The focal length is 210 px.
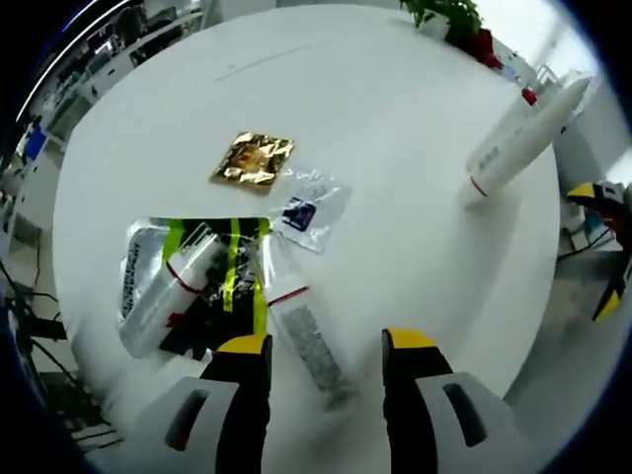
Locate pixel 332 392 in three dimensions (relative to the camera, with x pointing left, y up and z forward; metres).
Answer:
(-0.009, -0.115, 0.123)

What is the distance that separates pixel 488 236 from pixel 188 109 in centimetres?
40.5

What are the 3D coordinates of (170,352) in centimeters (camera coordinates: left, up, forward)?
(12.5, -9.7, 12.0)

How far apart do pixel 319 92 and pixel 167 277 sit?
257mm

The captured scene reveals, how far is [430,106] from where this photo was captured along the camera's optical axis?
23.1 cm

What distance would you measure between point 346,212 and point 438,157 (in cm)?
13.5

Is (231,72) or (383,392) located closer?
(383,392)

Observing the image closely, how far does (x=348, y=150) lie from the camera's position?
0.618 ft

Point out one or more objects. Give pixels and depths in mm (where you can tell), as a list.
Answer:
- white bottle [167,293]: 108 mm
- clear flat tube [314,348]
- round white table [395,148]: 194 mm
- gold foil sachet [253,159]: 179 mm
- small clear sachet [306,209]

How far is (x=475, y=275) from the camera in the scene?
0.155 m

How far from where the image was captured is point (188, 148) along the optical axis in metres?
0.184

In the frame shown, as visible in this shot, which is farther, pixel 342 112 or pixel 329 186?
pixel 342 112

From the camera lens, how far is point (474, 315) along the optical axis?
0.143m

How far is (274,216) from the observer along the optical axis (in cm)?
16.2

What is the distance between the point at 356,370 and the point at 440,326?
0.077 m

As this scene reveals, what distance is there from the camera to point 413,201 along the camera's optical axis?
17.4 centimetres

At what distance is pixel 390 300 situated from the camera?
147mm

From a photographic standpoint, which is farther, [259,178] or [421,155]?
[421,155]
